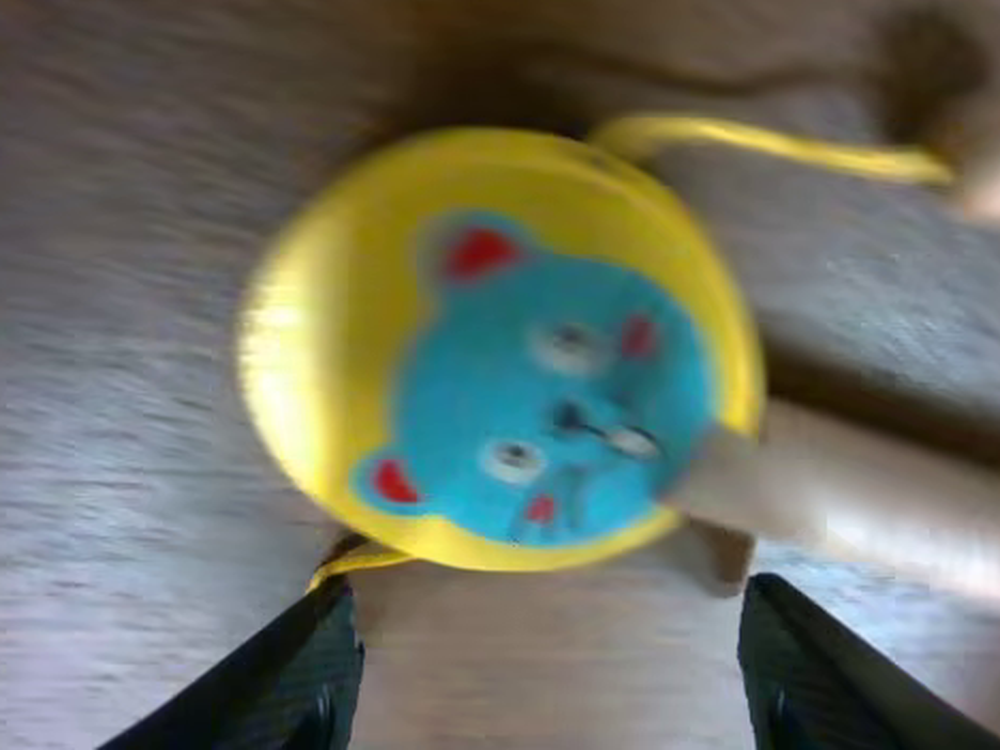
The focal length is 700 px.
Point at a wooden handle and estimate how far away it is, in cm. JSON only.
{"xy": [845, 492], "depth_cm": 8.0}
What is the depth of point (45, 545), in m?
0.09
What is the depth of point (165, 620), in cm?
9.7
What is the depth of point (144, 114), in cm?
6.4
